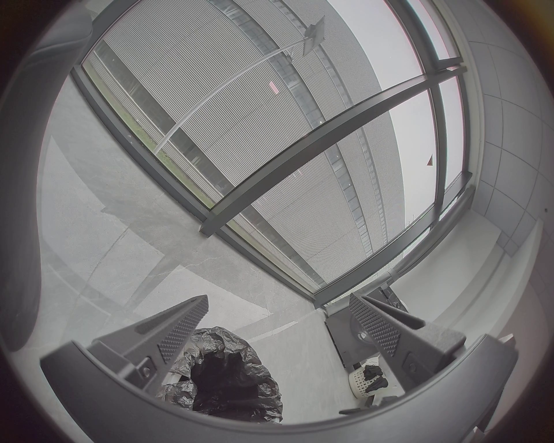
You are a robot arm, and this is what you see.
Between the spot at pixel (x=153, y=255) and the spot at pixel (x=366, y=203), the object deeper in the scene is the spot at pixel (x=366, y=203).
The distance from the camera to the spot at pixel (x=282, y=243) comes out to 1111 millimeters.
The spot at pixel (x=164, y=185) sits 638 millimeters from the camera.
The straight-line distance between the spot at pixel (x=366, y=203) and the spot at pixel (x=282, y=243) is 739 millimeters.
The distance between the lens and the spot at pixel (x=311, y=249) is 1217 millimeters.
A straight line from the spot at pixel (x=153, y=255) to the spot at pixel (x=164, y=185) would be 398 millimeters long.
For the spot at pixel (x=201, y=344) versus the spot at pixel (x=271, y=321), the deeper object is the spot at pixel (x=271, y=321).
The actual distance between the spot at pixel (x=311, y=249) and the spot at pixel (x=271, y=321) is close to 653 millimeters.
